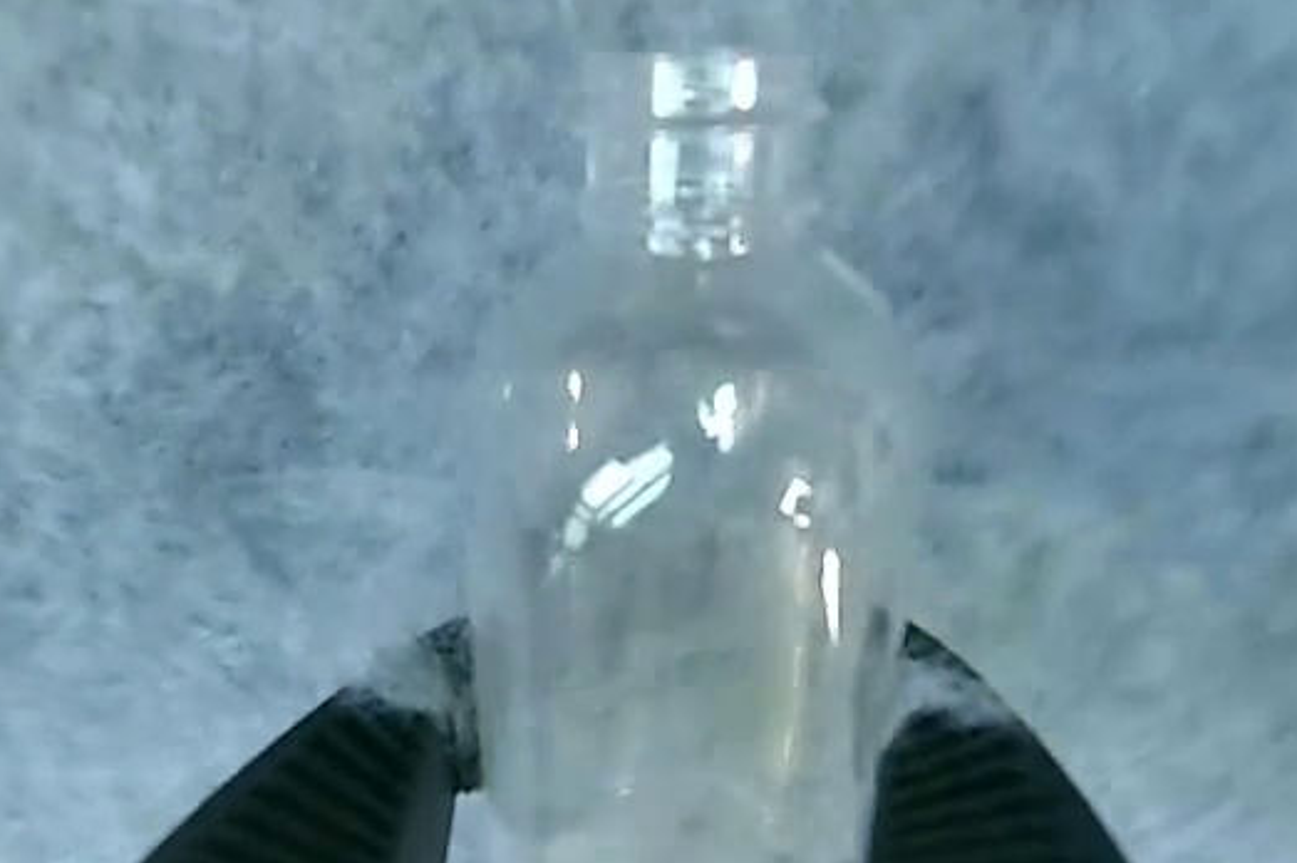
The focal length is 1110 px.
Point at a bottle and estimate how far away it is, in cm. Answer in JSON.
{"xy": [695, 395], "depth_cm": 11.3}
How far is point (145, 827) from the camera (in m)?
0.163
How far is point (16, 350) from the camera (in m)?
0.113
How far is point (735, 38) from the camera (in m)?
0.097
